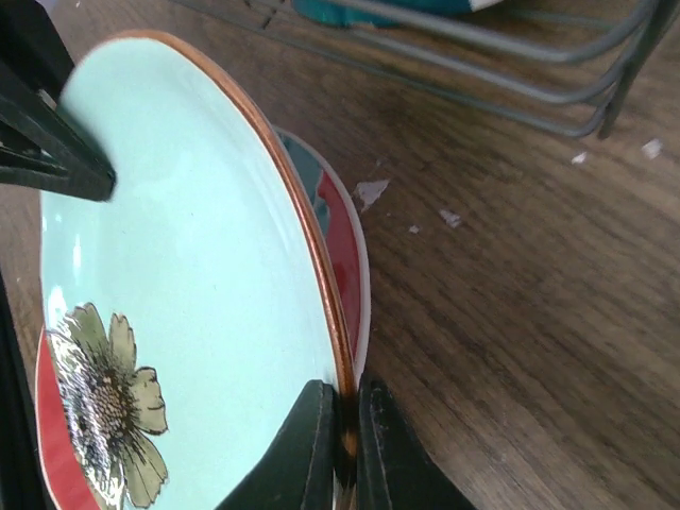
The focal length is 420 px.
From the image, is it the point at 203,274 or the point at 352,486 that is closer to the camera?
the point at 352,486

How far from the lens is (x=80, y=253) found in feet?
0.637

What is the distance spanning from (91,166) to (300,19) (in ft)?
0.548

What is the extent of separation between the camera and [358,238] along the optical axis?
0.163m

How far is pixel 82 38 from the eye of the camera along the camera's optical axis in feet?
1.344

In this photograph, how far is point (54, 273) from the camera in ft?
0.667

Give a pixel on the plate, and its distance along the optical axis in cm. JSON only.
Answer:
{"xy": [181, 213], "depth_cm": 14.3}

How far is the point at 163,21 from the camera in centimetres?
34.3

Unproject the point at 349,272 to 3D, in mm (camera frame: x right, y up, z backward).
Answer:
(4, -7, -159)

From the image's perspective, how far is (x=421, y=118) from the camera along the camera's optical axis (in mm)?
199

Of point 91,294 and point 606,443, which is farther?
point 91,294

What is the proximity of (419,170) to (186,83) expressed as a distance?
11.2 cm

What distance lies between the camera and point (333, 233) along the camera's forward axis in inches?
6.72

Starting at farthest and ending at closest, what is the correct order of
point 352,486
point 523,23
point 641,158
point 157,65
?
point 523,23
point 641,158
point 157,65
point 352,486

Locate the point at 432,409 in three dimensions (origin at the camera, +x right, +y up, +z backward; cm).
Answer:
(3.7, -6.0, -15.9)

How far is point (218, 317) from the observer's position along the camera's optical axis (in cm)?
13.3

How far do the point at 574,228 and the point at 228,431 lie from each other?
141 mm

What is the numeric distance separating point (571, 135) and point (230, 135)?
0.437 feet
